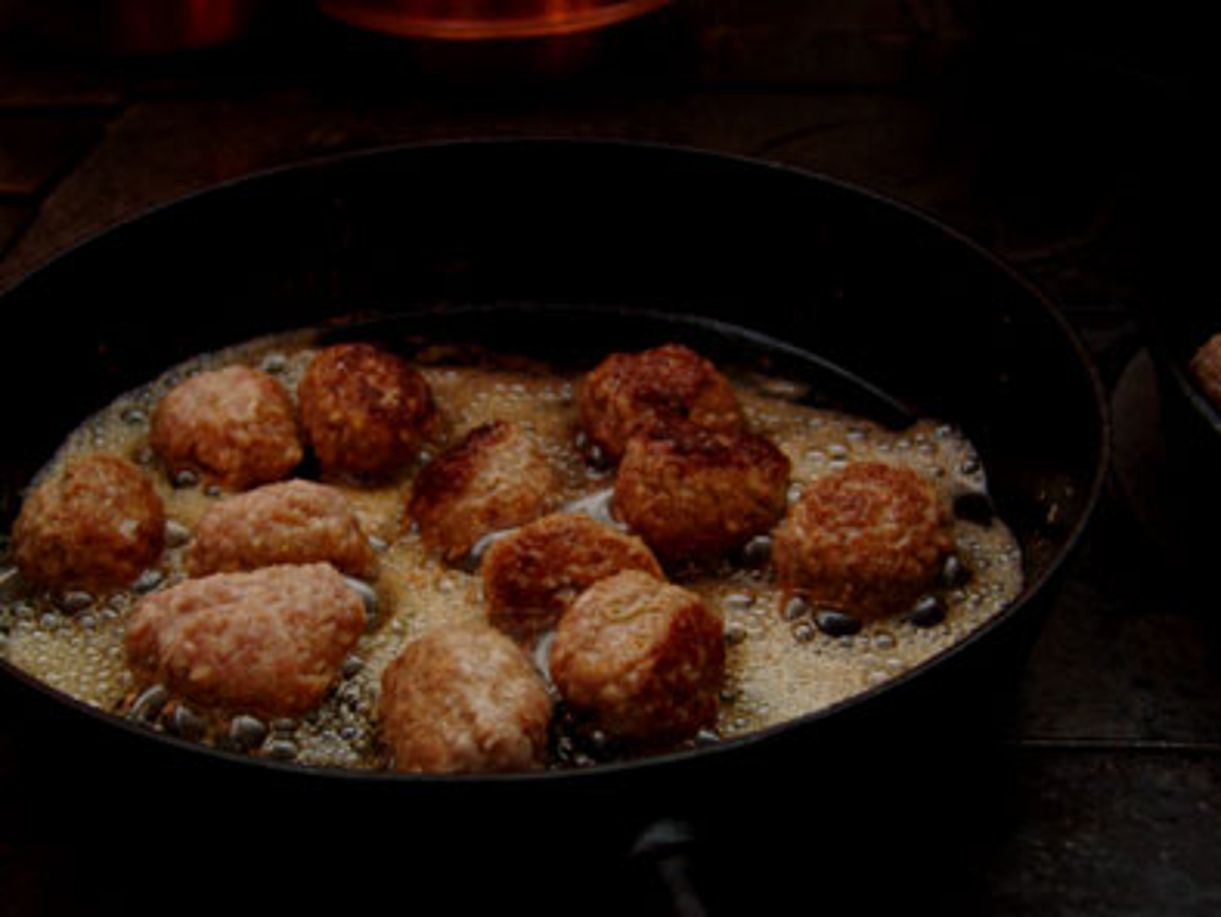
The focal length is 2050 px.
### Planning a pinch grasp: is the golden brown meatball located at (249, 639) narrower than the 5 centimeters finger gap? Write 1 for yes and 0 for no.
1

### Determine the length of the golden brown meatball located at (249, 639). (in cm)
Estimated 6.0 centimeters.

### Between the golden brown meatball located at (249, 639) and the pan rim located at (497, 779), which is nearer the lens?
The closer one is the pan rim.

